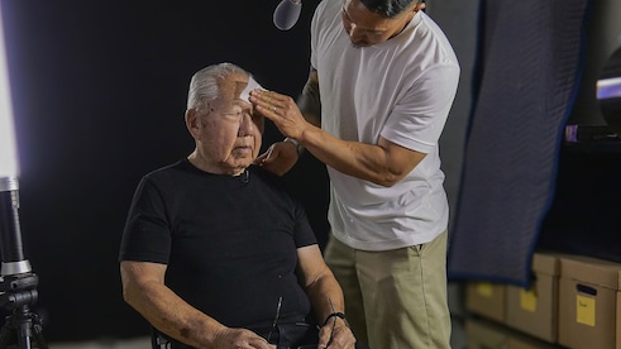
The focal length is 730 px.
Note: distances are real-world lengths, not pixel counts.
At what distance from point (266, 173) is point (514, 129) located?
1.09 metres

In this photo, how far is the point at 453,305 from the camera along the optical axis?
122 inches

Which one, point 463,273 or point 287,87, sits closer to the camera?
point 287,87

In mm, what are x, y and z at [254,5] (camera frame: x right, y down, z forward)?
(-154, -464, 2026)

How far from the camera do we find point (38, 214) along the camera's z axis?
219 cm

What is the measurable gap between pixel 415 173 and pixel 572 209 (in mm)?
1015

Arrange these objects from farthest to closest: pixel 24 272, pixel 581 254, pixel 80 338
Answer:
pixel 581 254
pixel 80 338
pixel 24 272

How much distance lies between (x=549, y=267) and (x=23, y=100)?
177cm

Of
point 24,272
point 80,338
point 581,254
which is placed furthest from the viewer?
point 581,254

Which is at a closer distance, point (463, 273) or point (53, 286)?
point (53, 286)

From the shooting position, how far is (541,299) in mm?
2571

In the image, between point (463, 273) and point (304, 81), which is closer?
point (304, 81)

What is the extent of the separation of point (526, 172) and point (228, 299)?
1272mm

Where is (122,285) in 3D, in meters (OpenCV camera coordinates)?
(-0.49, 0.29, 1.88)

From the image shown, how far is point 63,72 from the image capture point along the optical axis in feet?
7.19

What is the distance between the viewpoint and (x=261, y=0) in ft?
6.64

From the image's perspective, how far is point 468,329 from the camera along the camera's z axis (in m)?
2.97

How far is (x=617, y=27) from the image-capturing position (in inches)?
97.9

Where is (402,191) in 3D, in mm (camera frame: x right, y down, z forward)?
(254, 48, 2037)

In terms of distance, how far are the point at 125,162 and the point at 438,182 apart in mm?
895

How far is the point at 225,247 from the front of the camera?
1.86 m

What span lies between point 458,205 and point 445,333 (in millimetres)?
821

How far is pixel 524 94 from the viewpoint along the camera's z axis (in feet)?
8.59
